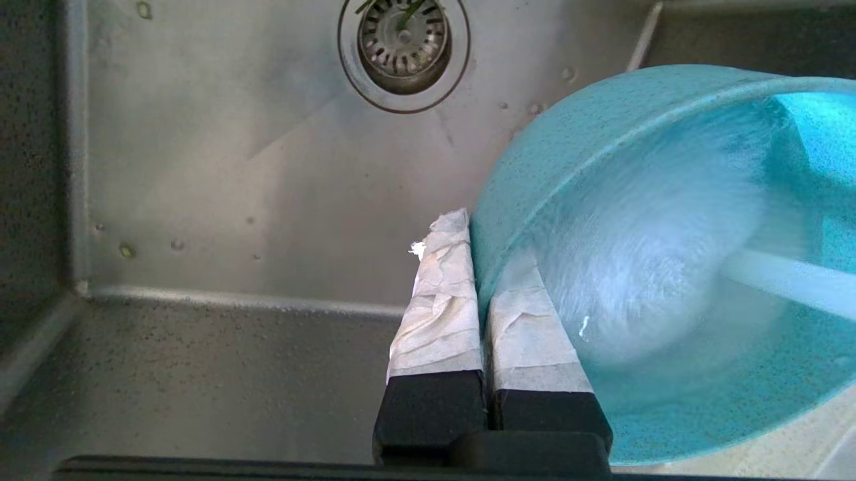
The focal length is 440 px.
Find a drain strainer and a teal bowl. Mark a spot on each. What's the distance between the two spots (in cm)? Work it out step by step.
Drain strainer: at (402, 52), depth ≈ 36.0 cm
Teal bowl: at (798, 369), depth ≈ 12.8 cm
Offset in the image plane ≈ 23.6 cm
Depth offset = 36.0 - 12.8 = 23.2 cm
Straight-line distance = sqrt(offset in the image plane^2 + depth offset^2) = sqrt(23.6^2 + 23.2^2) = 33.1 cm
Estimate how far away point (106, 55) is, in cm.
30.1
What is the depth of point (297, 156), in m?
0.368
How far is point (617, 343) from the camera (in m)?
0.155
